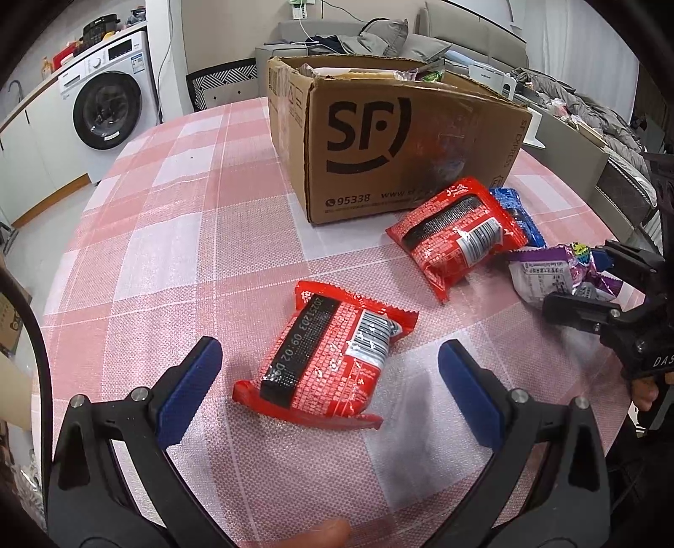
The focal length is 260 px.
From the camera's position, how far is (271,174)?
0.305 metres

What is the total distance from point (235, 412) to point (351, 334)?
0.297ft

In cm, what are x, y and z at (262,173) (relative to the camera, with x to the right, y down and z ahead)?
(-8.6, -11.4, 30.6)

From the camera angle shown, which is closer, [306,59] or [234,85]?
[306,59]

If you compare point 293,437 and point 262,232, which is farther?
point 262,232

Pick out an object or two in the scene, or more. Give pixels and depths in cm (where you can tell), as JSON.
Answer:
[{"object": "round table", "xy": [168, 235], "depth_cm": 23.3}, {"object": "open cardboard SF box", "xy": [400, 139], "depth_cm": 18.7}, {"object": "crumpled purple snack packet", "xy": [543, 278], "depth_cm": 15.3}, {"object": "blue packet", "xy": [516, 210], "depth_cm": 20.1}, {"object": "washing machine", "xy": [105, 110]}, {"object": "red snack packet", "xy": [324, 358], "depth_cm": 11.8}]

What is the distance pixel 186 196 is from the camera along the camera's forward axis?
27.7cm

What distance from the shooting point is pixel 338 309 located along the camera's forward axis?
14.0cm

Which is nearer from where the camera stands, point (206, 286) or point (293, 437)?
point (293, 437)

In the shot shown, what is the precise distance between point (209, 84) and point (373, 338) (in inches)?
116.60

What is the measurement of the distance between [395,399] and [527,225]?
0.201 meters

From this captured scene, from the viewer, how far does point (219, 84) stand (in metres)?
2.049

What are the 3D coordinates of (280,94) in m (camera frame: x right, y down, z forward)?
(-0.053, -0.178, 0.227)

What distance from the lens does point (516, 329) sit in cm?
17.4

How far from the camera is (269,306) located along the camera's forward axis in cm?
18.8

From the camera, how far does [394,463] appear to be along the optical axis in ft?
0.387

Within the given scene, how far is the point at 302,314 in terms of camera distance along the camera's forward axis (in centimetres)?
13.7

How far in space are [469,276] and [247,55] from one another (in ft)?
9.597
